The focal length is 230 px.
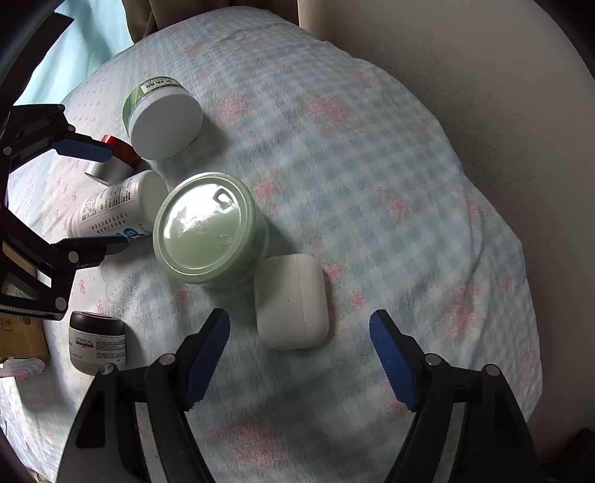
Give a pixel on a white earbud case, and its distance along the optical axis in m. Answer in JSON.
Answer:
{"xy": [292, 301], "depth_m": 0.132}

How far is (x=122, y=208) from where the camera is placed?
12.4 cm

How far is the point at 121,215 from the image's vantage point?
4.95 inches

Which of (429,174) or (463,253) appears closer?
(463,253)

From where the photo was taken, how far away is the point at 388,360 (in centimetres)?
8.5

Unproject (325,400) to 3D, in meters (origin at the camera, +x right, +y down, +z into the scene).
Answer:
(0.018, 0.095, 0.127)

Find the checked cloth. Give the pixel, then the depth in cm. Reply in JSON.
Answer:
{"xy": [372, 167], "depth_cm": 16.8}

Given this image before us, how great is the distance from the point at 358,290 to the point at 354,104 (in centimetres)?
17.5

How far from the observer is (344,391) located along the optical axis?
12.8 centimetres

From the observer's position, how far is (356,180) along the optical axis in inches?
6.49

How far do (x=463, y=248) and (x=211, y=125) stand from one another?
24.7cm

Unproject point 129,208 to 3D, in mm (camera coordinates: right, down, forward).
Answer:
(-118, -32, 125)

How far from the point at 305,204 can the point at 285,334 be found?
0.296ft

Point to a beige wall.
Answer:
[483, 93]

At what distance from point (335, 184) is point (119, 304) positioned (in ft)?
0.690

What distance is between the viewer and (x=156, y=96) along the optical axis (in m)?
0.119

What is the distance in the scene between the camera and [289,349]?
13.7 cm

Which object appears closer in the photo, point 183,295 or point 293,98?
point 183,295

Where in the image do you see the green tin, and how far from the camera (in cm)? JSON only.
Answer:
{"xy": [210, 234], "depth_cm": 12.0}

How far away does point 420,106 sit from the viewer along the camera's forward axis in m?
0.194

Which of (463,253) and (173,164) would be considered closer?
(463,253)
